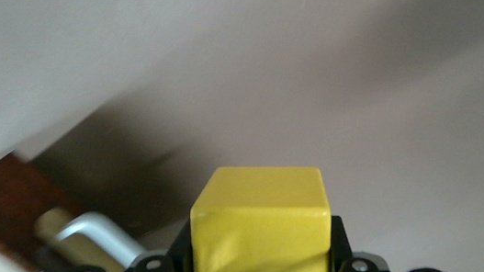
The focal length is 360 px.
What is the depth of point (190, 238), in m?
0.14
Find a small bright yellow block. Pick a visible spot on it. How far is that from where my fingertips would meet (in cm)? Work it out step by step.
Where the fingertips would meet: at (268, 235), depth ~ 16.4 cm
Small bright yellow block: at (259, 219), depth ~ 12.1 cm
Ahead = object depth - fingertip depth = 12.1 - 16.4 = -4.3 cm
Right of the fingertips ~ 0.0 cm
Down from the fingertips ~ -2.1 cm
Total distance = sqrt(ahead**2 + right**2 + down**2) = sqrt((-4.3)**2 + 0.0**2 + (-2.1)**2) = 4.8 cm
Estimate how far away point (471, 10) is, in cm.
35.2
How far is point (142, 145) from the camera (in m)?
0.43
